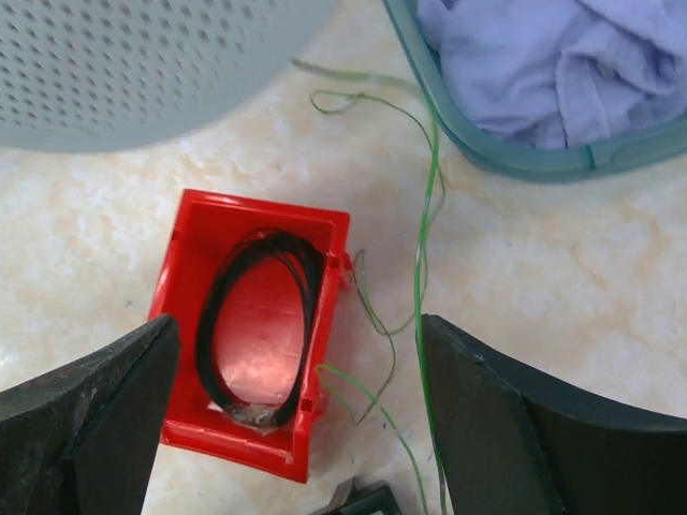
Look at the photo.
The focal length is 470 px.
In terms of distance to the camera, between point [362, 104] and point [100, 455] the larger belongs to point [362, 104].
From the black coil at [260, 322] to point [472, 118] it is 0.224 metres.
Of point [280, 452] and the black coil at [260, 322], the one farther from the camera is the black coil at [260, 322].
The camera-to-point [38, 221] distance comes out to 0.414 metres.
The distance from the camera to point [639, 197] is 0.364 metres.
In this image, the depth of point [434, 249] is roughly 0.370 metres.
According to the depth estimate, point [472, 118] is 0.349 metres from the camera.
